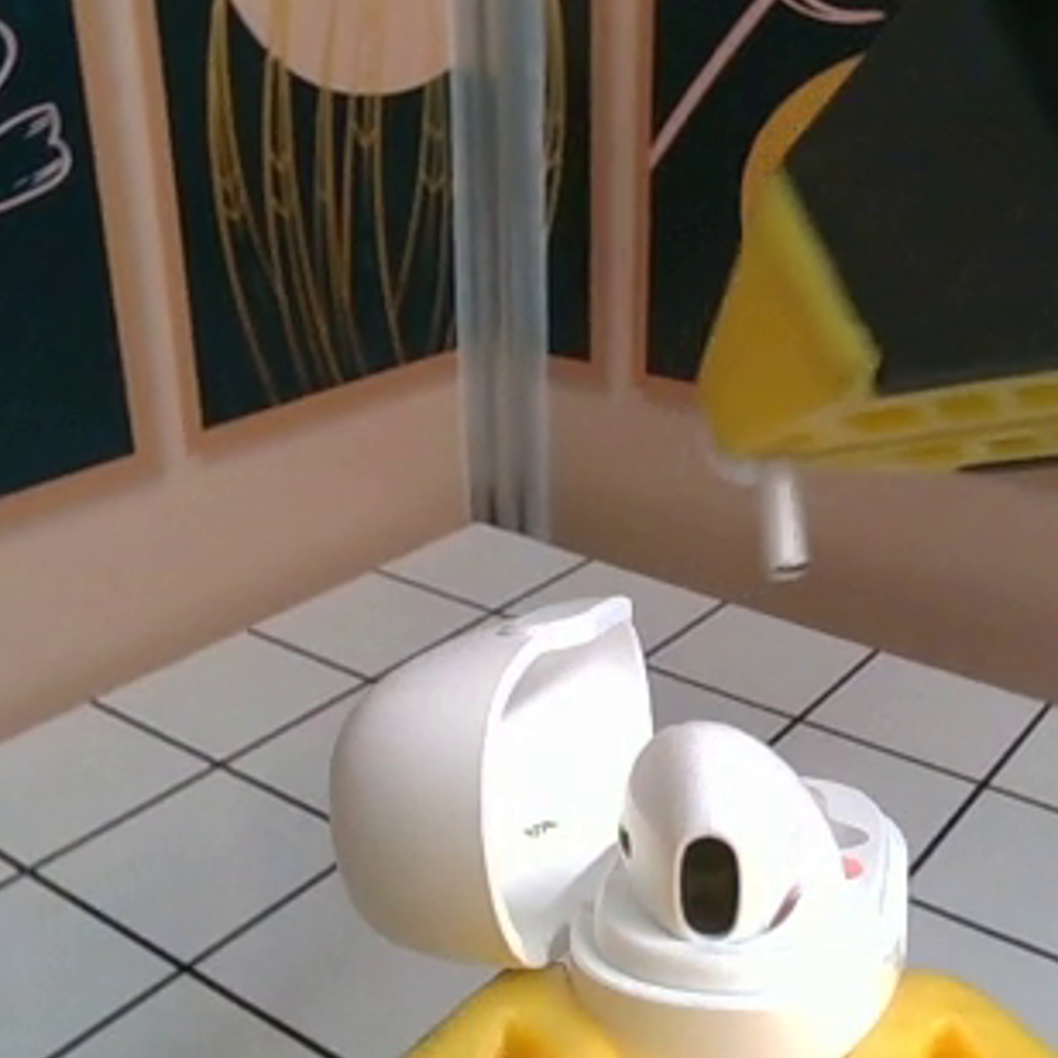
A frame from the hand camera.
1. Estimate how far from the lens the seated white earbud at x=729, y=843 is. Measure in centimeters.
8.1 cm
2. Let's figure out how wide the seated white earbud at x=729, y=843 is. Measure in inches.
0.5 in
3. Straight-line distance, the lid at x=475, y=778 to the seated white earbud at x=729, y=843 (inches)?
0.6 in
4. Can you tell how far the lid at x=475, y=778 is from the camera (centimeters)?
8.0 cm
